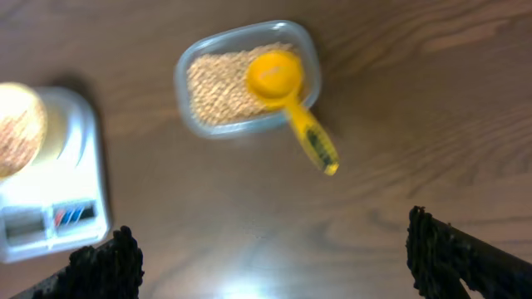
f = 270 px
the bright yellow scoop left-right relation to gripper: right
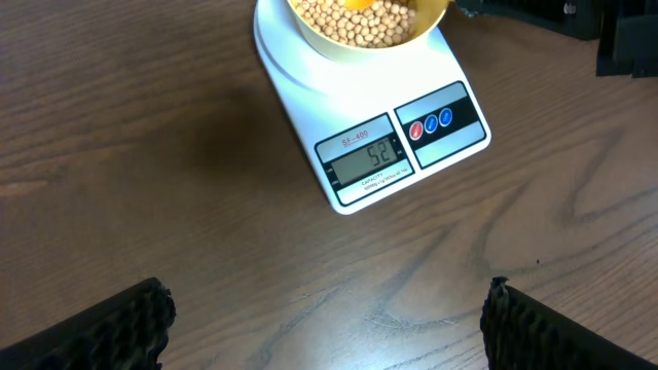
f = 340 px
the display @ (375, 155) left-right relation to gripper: right
